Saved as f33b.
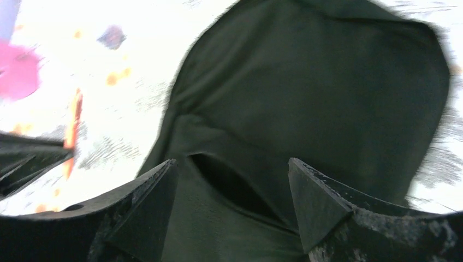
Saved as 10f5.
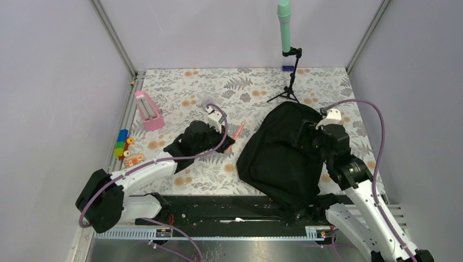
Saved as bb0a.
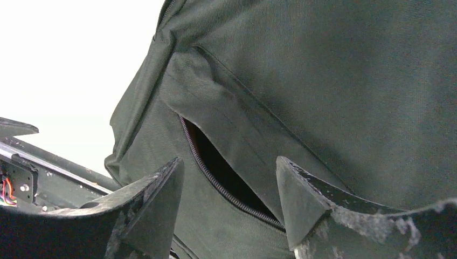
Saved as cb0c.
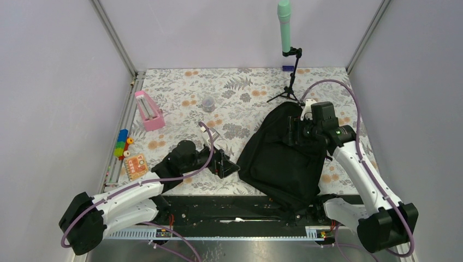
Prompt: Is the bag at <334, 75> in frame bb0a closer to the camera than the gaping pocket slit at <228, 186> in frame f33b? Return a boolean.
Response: True

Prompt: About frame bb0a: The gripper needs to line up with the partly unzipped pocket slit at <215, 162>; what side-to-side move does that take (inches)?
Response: Left: 0.4 inches.

